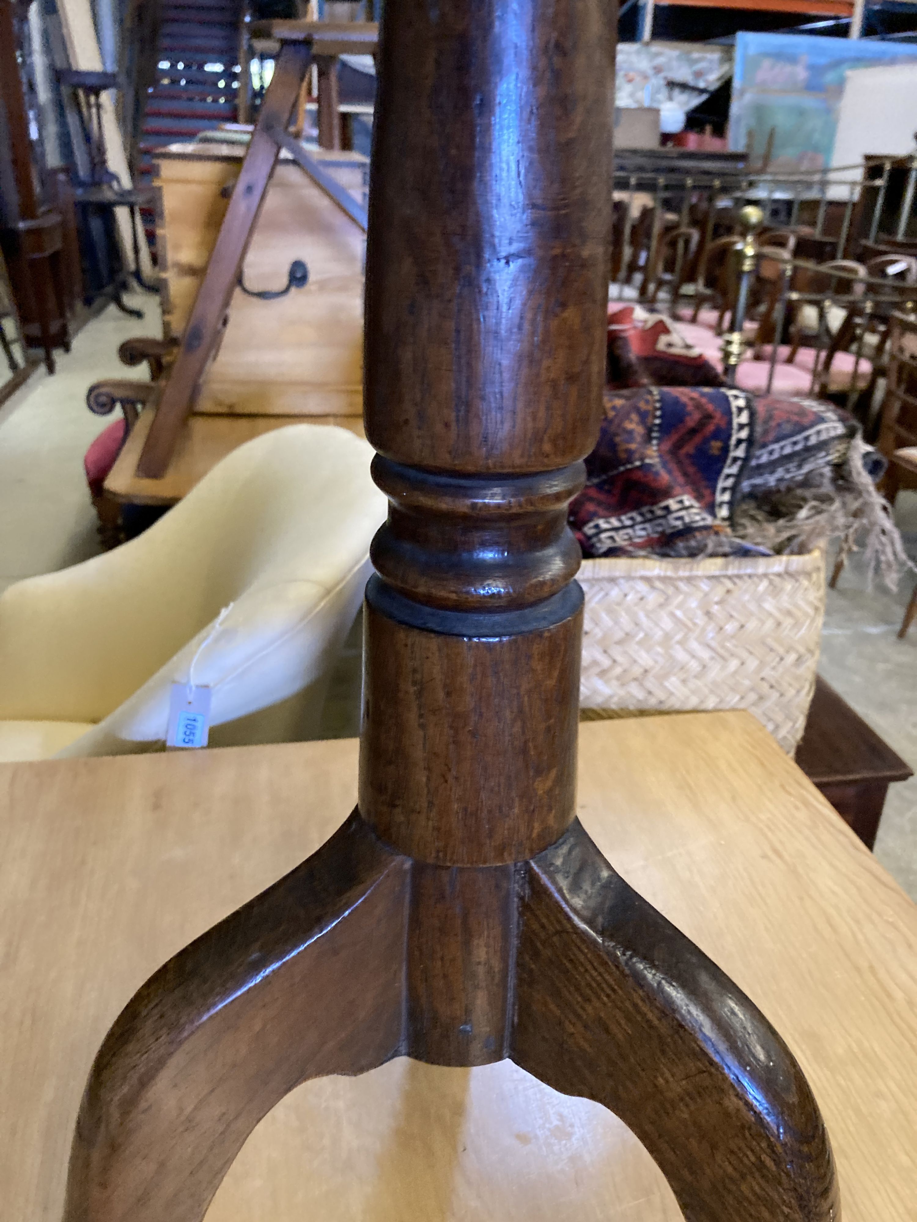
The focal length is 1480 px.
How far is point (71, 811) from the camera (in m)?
1.887
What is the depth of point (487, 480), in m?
1.364
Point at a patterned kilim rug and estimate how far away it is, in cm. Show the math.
Pixel: (663, 470)
Edge pixels: (582, 548), (744, 391)
Apparent span = sqrt((744 - 582)^2 + (548 - 391)^2) = 226 px
True span ≈ 35.7 cm
Depth = focal length * true span / apparent span = 1480 * 35.7 / 226 = 233.8 cm
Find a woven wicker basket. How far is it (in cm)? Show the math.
Pixel: (703, 637)
Edge pixels: (583, 637), (818, 637)
Apparent span = 818 - 583 = 235 px
True span ≈ 36.3 cm
Depth = focal length * true span / apparent span = 1480 * 36.3 / 235 = 228.6 cm
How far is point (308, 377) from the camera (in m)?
3.386
